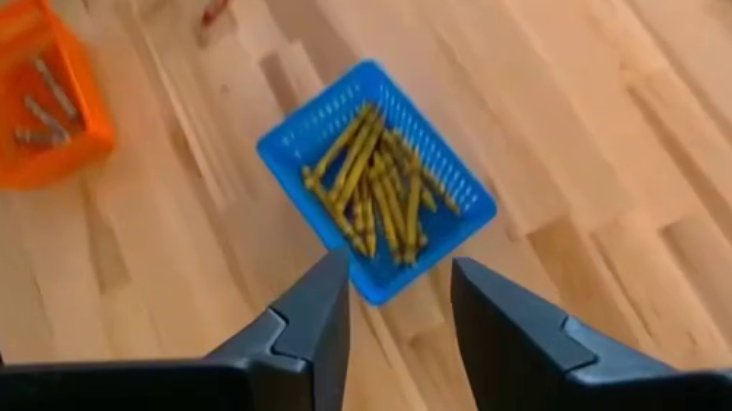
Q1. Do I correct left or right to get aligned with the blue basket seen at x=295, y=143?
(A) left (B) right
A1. A

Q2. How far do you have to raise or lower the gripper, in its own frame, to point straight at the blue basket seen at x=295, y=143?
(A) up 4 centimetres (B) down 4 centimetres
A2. B

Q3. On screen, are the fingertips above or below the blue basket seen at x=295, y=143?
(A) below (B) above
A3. A

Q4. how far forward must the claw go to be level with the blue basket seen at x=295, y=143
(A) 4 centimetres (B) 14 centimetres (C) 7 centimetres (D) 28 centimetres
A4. D

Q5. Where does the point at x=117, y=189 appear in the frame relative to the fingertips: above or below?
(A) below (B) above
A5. B

